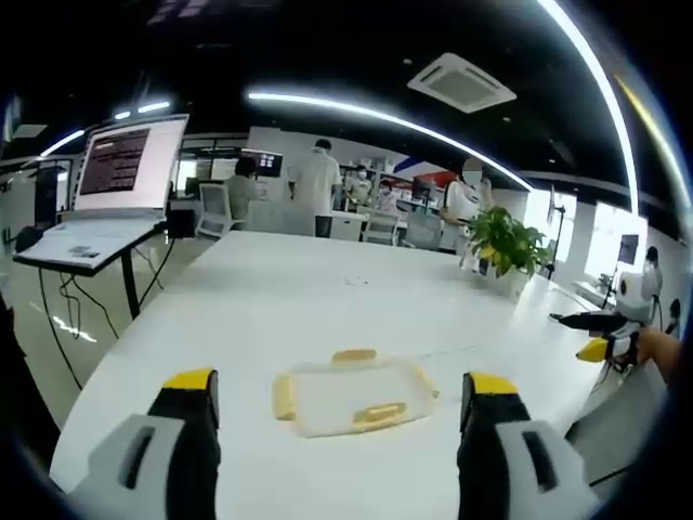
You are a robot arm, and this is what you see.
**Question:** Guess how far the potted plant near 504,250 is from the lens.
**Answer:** That's 0.691 metres.

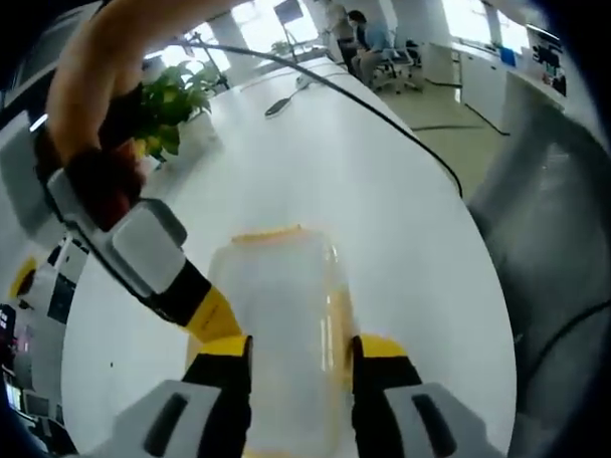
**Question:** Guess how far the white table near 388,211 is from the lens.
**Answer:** That's 0.239 metres.

